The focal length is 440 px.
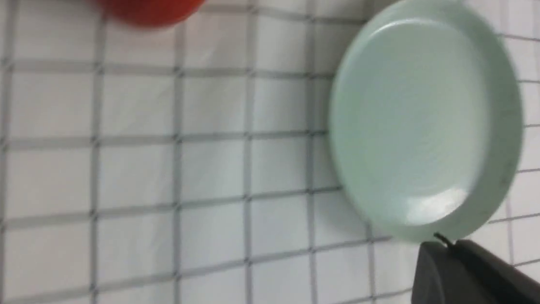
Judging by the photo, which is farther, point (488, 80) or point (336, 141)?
point (488, 80)

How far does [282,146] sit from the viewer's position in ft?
0.997

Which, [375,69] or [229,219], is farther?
[375,69]

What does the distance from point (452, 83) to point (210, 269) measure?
0.237 m

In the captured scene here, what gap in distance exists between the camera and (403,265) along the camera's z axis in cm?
33.0

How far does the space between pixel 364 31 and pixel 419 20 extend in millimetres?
56

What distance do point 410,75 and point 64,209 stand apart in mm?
256

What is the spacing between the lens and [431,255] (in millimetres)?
105

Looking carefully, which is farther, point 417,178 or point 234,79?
point 417,178

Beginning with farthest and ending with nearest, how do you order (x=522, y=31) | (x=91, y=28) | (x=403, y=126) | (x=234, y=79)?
(x=522, y=31) → (x=403, y=126) → (x=234, y=79) → (x=91, y=28)

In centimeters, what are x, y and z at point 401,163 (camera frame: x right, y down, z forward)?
(10.0, 0.8, 32.9)

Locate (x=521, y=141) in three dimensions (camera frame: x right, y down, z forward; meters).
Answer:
(0.208, -0.008, 0.360)

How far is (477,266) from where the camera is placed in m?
0.099

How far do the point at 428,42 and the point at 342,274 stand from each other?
190mm

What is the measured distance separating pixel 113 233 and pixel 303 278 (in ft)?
0.421

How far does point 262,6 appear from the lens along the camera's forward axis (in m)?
0.303

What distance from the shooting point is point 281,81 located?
0.307m

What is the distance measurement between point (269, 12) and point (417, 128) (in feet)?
0.464

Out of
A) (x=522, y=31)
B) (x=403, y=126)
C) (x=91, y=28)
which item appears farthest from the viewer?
(x=522, y=31)

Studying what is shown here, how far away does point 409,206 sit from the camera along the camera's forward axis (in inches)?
13.01

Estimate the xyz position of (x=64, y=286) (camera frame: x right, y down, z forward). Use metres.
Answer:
(-0.116, 0.076, 0.248)

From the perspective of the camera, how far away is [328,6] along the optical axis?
1.065 feet

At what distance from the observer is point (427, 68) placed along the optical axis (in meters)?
0.340
